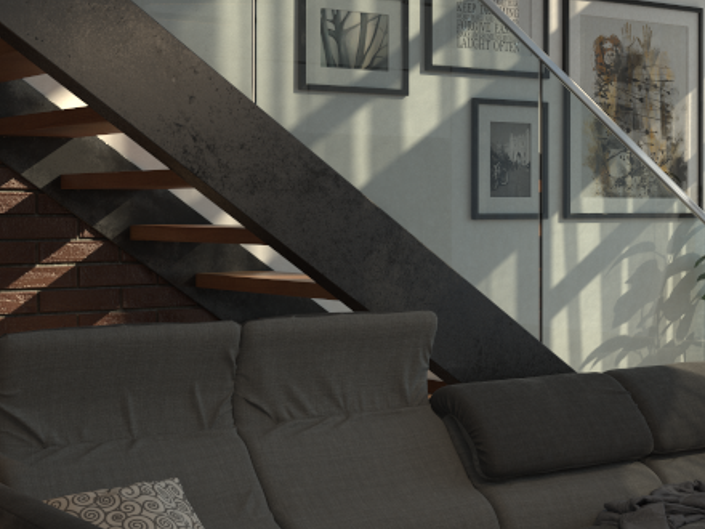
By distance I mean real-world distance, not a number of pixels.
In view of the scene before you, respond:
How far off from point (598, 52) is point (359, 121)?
2366 mm

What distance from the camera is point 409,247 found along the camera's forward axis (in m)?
4.21

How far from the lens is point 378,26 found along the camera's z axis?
13.7 feet

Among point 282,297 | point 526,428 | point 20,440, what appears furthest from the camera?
point 282,297

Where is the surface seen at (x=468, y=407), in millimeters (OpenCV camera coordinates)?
(329, 405, 4021)

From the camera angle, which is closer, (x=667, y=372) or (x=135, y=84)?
(x=135, y=84)

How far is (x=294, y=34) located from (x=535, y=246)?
3.58 feet

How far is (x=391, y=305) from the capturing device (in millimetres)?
4185

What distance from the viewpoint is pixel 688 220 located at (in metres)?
4.92

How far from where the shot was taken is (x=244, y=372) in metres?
3.79

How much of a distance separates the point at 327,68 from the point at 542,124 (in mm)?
829

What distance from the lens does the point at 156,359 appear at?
3.63 meters

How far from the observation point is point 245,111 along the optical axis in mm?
3895

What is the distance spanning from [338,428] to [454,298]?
637 mm

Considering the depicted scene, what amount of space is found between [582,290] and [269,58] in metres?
1.37

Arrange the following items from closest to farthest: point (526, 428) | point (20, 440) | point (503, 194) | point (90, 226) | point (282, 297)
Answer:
point (20, 440) → point (526, 428) → point (503, 194) → point (90, 226) → point (282, 297)

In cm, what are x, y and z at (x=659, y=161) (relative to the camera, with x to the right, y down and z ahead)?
(141, -47, 643)

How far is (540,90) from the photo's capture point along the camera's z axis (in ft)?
14.9

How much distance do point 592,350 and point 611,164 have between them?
0.63m

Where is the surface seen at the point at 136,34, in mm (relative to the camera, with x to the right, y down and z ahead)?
(-557, -597, 3712)

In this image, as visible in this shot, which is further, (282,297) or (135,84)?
(282,297)

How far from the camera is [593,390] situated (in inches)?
169

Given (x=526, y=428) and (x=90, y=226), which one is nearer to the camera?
(x=526, y=428)
